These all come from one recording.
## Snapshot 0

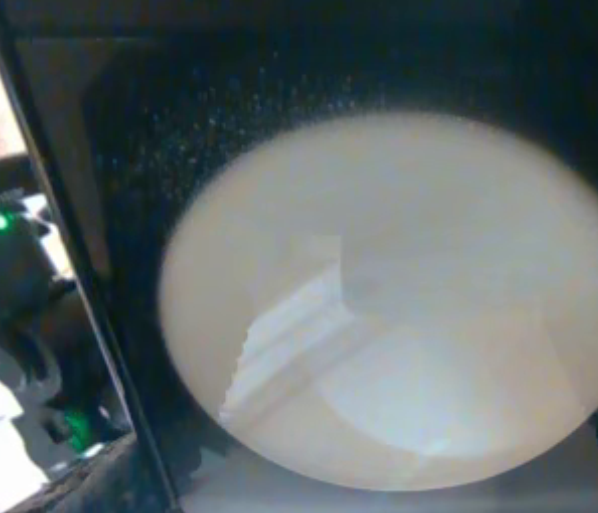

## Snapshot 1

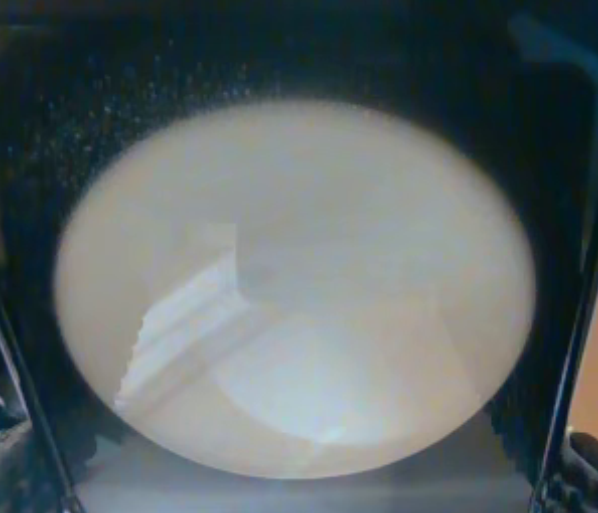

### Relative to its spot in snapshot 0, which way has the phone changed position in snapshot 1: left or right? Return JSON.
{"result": "left"}

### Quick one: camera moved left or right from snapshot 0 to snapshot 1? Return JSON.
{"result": "right"}

